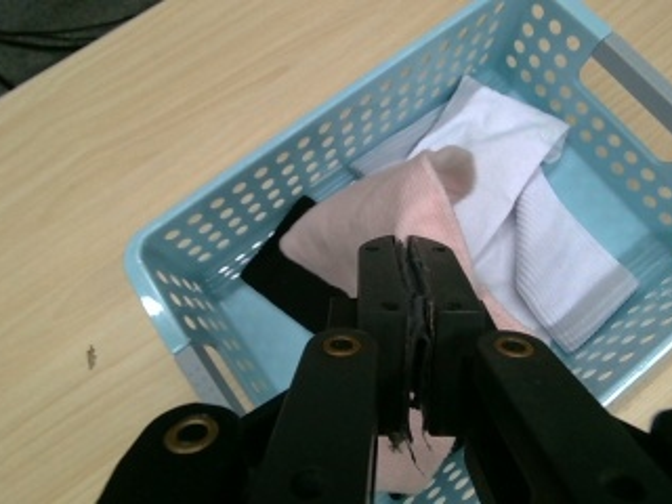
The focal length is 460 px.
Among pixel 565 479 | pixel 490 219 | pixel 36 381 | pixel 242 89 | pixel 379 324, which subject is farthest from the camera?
pixel 242 89

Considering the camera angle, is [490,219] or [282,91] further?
[282,91]

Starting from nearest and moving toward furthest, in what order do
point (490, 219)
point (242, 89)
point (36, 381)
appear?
1. point (490, 219)
2. point (36, 381)
3. point (242, 89)

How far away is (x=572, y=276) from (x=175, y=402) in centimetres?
27.4

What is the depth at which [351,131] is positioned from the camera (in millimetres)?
289

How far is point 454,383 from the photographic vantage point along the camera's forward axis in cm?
8.0

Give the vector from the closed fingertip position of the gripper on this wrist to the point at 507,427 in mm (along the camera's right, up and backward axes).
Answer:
(7, -16, 52)

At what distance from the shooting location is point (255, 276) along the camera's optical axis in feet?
1.014

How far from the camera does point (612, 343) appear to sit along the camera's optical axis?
0.251 metres

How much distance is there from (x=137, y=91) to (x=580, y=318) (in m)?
0.362

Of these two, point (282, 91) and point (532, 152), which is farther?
point (282, 91)

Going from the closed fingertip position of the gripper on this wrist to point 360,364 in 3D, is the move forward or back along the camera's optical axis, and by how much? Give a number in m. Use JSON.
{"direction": "back", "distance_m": 0.045}

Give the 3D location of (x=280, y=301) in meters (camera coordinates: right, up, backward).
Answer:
(-0.036, -0.033, -0.306)

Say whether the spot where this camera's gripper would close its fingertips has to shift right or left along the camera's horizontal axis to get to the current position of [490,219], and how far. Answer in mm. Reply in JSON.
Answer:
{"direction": "right", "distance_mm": 82}

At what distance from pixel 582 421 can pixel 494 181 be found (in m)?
0.254

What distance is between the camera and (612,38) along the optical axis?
0.252 metres

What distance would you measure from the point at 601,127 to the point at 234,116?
26.0cm

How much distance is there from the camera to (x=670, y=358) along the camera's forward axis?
28.6cm

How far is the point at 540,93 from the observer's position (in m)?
0.314

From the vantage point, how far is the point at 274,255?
0.309 meters

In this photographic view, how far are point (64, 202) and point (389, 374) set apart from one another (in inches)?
13.43

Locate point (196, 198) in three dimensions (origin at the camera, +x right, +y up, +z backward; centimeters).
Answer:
(-7.4, 2.9, -24.7)

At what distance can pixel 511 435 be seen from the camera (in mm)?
59

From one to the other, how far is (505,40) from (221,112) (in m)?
0.213

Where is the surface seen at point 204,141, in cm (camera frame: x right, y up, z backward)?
(-9.8, 8.3, -34.8)

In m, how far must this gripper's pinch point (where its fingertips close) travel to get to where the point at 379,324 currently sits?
0.033

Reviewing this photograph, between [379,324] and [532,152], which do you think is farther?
[532,152]
